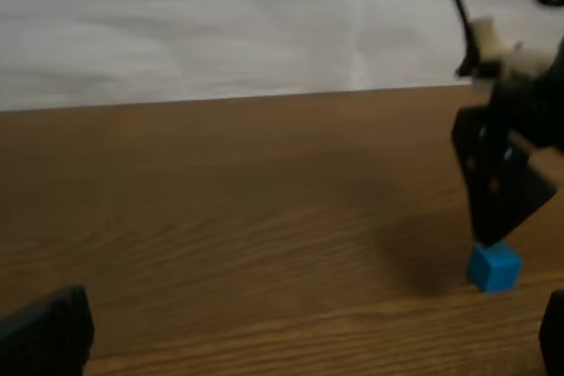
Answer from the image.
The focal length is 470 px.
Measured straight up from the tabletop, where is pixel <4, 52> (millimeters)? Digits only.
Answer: 73
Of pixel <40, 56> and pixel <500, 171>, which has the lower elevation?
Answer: pixel <40, 56>
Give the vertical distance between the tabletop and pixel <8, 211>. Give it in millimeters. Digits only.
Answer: 0
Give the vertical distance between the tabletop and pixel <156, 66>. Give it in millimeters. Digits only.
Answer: 47
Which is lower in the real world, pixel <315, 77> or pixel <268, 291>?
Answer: pixel <268, 291>
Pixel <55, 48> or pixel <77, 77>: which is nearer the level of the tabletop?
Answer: pixel <77, 77>
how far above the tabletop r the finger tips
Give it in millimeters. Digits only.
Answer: 181
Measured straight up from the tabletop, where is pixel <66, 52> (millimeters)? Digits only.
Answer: 70
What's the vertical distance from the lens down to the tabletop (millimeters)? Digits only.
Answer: 258
